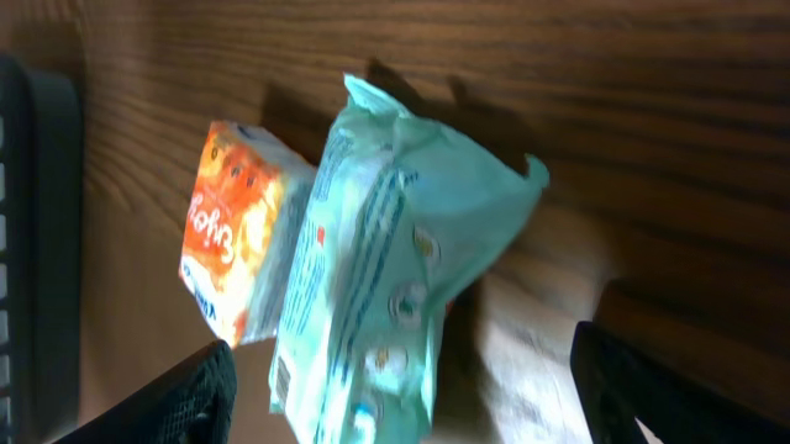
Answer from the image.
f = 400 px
If the image were flipped vertically, which would be further left, the small orange-and-white packet @ x=253, y=184 or the mint-green packet @ x=421, y=205? The small orange-and-white packet
Pushing the small orange-and-white packet @ x=253, y=184 in a straight line until it touches the mint-green packet @ x=421, y=205: which way does the small orange-and-white packet @ x=253, y=184 travel in the camera's view, left or right? Right
